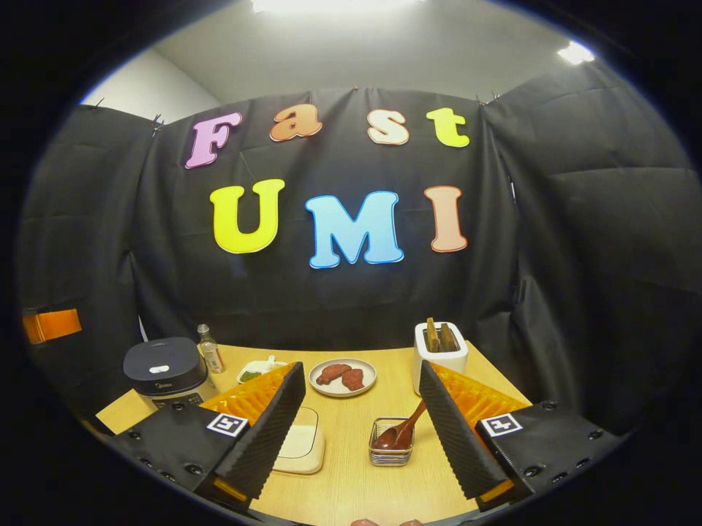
**quick q: the point at x=403, y=391 under 200mm from the cam? Write 1 for yes and 0 for no.**
0

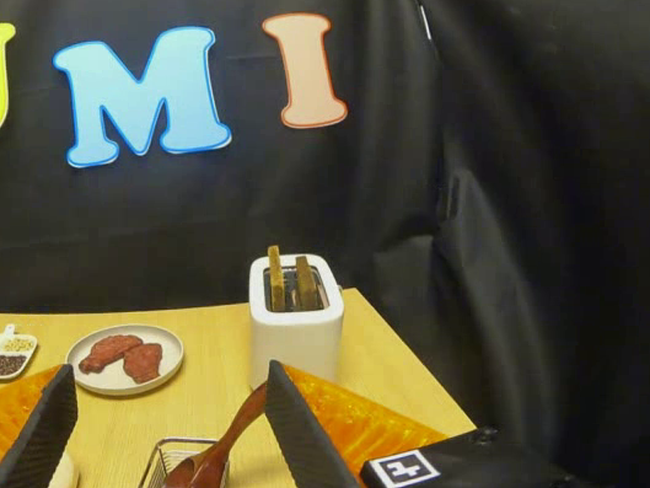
**quick q: the point at x=371, y=441 under 150mm from the cam? Write 1 for yes and 0 for no.**
1

